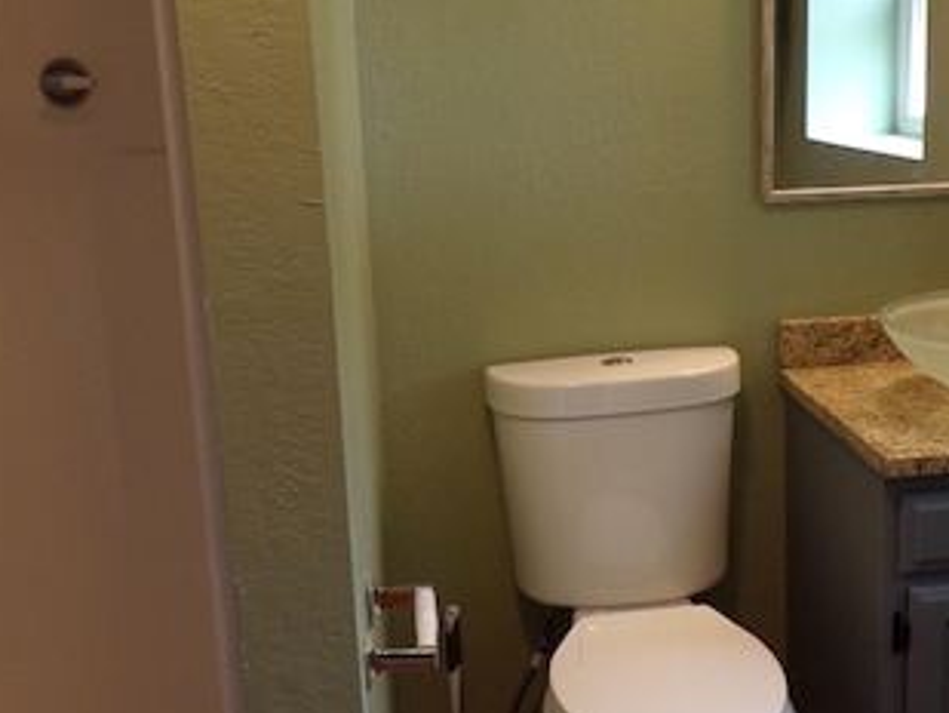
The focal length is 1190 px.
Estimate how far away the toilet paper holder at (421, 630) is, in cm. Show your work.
Edge pixels: (402, 585), (402, 670)
Actual size ≈ 9.5 cm
Size in pixels = 670 − 585 = 85 px
Distance from the camera = focal length × actual size ÷ size in pixels = 1190 × 9.5 ÷ 85 = 133.0 cm
